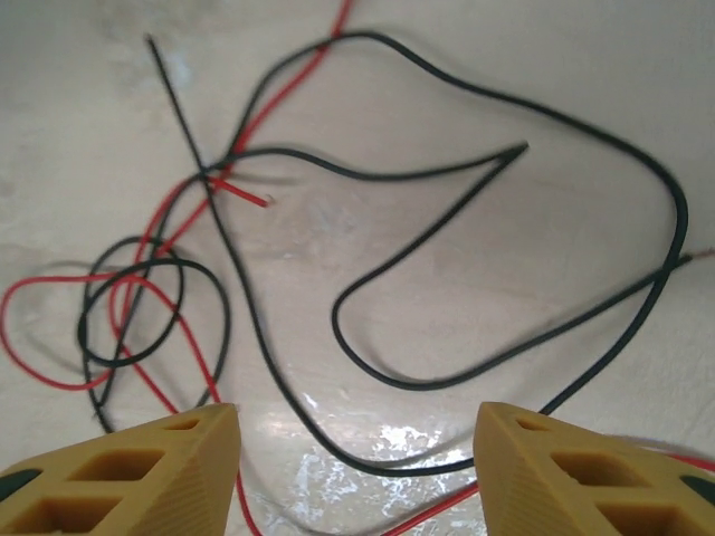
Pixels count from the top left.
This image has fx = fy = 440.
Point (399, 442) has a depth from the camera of 19.5 cm.
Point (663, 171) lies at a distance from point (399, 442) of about 15.0 cm.
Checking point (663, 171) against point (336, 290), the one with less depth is point (663, 171).
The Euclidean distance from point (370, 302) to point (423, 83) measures 9.6 cm.
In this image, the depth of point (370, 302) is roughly 19.6 cm.
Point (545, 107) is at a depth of 16.8 cm.
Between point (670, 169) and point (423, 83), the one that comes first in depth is point (670, 169).
